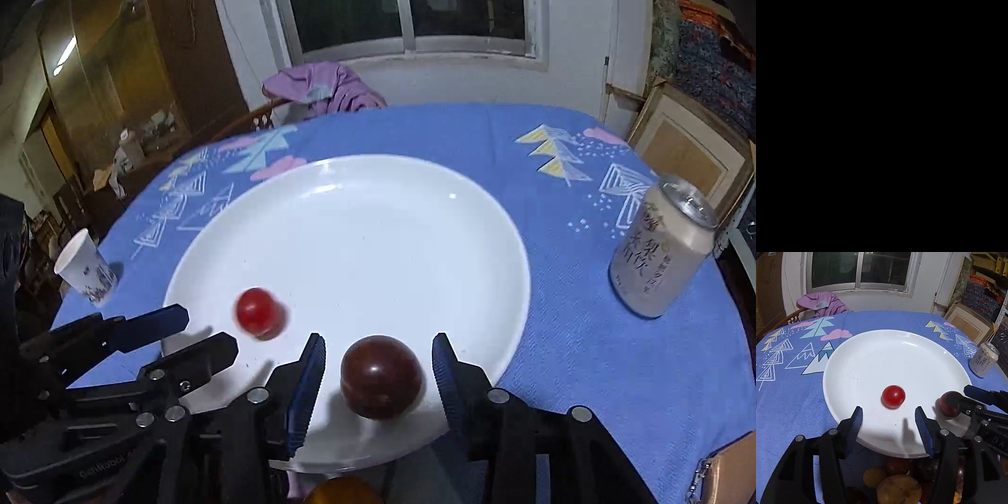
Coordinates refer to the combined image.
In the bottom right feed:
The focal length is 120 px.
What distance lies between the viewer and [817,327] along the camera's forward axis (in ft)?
1.028

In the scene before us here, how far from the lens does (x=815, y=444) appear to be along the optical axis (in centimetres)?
6.2

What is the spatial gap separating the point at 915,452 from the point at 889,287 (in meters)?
1.431

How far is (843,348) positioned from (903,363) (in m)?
0.119

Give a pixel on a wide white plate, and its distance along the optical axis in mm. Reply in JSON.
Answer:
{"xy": [871, 360], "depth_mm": 228}

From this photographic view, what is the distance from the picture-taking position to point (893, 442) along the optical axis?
126mm

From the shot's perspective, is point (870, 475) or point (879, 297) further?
point (879, 297)

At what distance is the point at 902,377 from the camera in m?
0.211

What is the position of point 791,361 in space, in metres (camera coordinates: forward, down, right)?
(0.219, -0.038, -0.212)

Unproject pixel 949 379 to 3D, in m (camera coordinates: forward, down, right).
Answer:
(0.217, 0.003, 0.138)

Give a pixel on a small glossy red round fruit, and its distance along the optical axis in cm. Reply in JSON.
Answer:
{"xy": [893, 396], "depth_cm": 14.9}

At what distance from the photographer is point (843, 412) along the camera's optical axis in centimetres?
13.5

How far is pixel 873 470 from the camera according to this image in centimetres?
10.1

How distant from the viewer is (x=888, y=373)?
0.214 meters

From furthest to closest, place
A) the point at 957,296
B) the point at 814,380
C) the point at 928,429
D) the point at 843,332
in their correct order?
the point at 957,296 > the point at 843,332 > the point at 814,380 > the point at 928,429

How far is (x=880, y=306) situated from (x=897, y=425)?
4.139ft

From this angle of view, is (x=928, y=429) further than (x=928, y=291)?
No

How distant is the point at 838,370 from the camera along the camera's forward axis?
0.604 feet

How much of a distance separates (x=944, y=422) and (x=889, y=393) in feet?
0.327
